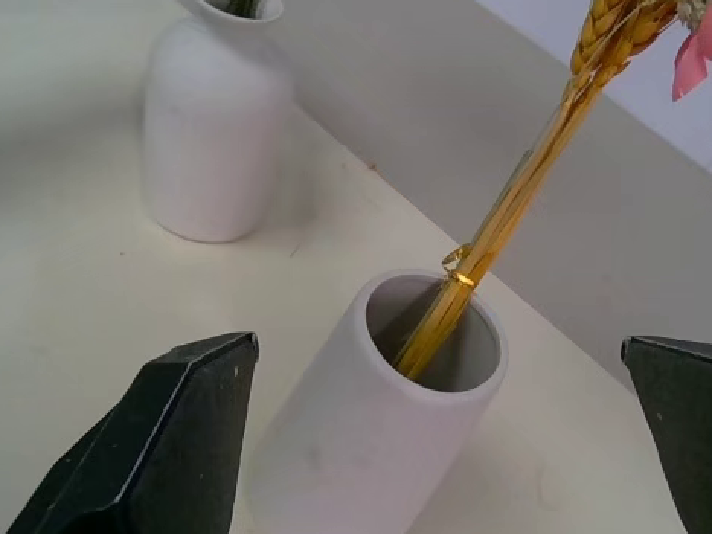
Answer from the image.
Q1. What's the distance to pixel (346, 434) from the camera position?
(1) 94 mm
(2) 204 mm
(3) 43 mm
(4) 442 mm
A1. (2) 204 mm

Q2. What's the distance from my viewpoint to pixel (134, 406)?
(1) 7 mm
(2) 70 mm
(3) 14 mm
(4) 32 mm
A2. (2) 70 mm

Q3. Let me know the depth of pixel (150, 278).
(1) 351 mm
(2) 720 mm
A3. (1) 351 mm

Q4. So how much further back is pixel (412, 424) than pixel (109, 429), then?
(1) 122 mm
(2) 46 mm
(3) 28 mm
(4) 75 mm
A4. (1) 122 mm

Q5. Length of the straight line joining pixel (346, 434) and pixel (484, 374)?
(1) 36 mm
(2) 18 mm
(3) 26 mm
(4) 51 mm
A5. (4) 51 mm

Q6. What's the depth to pixel (484, 374)?
(1) 93 mm
(2) 202 mm
(3) 440 mm
A6. (2) 202 mm

